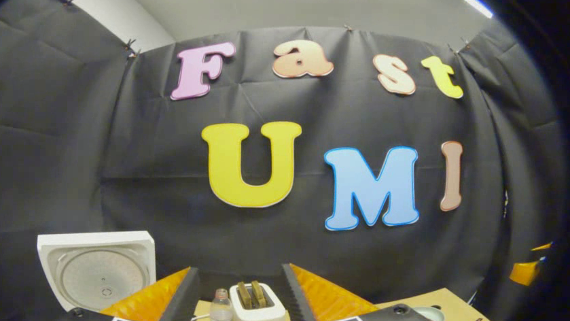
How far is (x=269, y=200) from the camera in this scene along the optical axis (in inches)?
29.07

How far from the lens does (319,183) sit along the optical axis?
746mm

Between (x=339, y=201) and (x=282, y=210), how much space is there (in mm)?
202

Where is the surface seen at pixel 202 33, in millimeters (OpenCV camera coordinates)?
(-777, -1574, 1830)

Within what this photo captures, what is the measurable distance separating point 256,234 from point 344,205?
33.4 centimetres

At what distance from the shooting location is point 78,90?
561mm

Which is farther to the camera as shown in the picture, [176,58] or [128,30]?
[128,30]

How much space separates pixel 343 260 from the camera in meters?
0.697

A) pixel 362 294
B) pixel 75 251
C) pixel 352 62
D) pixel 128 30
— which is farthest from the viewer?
pixel 128 30

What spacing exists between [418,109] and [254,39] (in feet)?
2.632

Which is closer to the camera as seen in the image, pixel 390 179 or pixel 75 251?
pixel 75 251

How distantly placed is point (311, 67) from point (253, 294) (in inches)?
37.56

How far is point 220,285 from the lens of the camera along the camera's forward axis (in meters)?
0.688

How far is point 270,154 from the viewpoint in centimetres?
77.0

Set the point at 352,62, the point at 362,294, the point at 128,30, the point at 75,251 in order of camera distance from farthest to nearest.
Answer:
1. the point at 128,30
2. the point at 352,62
3. the point at 362,294
4. the point at 75,251

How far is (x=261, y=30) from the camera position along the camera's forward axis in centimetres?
87.1

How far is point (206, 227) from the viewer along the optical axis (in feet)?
2.385

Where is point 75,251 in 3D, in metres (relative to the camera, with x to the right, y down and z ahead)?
(-0.360, 0.180, 0.210)

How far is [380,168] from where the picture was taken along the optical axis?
748mm

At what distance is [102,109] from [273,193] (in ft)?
2.904

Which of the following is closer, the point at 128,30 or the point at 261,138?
the point at 261,138

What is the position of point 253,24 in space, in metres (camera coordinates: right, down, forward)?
(-0.213, -1.501, 1.707)

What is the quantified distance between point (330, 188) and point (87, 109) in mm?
1072
